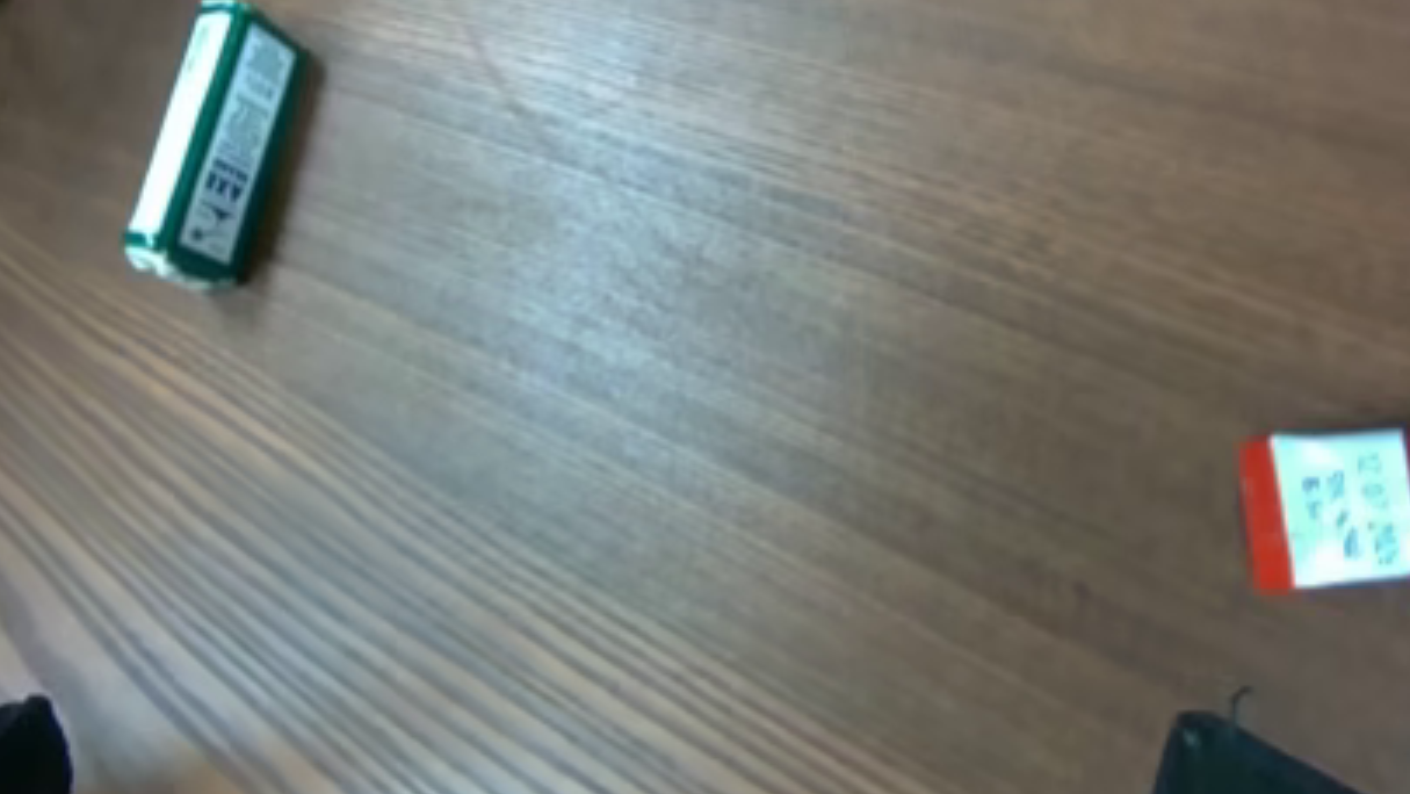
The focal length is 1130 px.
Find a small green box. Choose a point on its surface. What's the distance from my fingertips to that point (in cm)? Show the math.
Where the fingertips would meet: pixel (606, 763), depth ~ 9.5 cm
Small green box: pixel (207, 189), depth ~ 39.2 cm
Ahead = object depth - fingertip depth = 39.2 - 9.5 = 29.7 cm
Right of the fingertips ~ -13.9 cm
Down from the fingertips ~ -9.0 cm
Total distance = sqrt(ahead**2 + right**2 + down**2) = sqrt(29.7**2 + (-13.9)**2 + (-9.0)**2) = 34.0 cm
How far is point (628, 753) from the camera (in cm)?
30.7
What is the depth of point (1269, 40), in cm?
27.8
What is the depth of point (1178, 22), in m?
0.29
